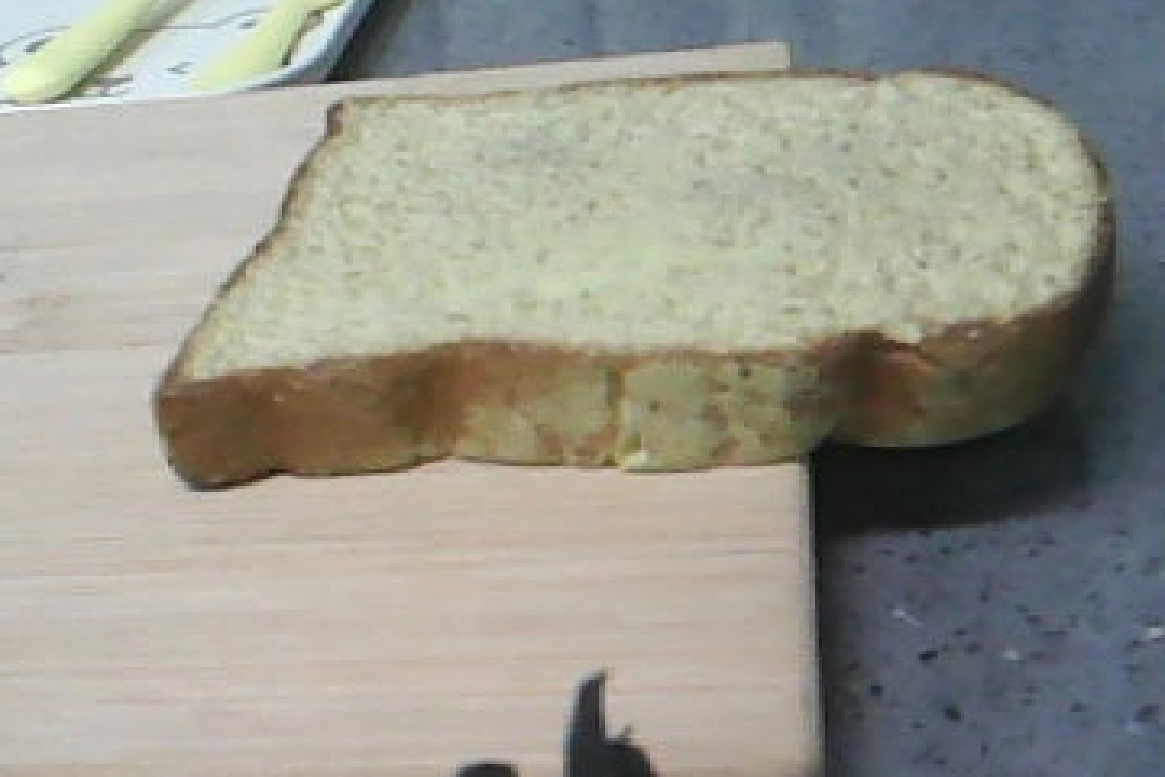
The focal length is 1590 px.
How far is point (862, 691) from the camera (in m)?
0.21
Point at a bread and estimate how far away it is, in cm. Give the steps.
Pixel: (690, 270)
Opposite edges: (219, 294), (1111, 252)
Span in pixels = sqrt((1111 - 219)^2 + (294 - 252)^2) = 893 px
Physical span: about 14.1 cm
Distance = focal length * physical span / span in pixels = 1590 * 14.1 / 893 = 25.1 cm
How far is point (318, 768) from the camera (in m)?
0.19
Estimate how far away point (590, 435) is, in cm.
23.9
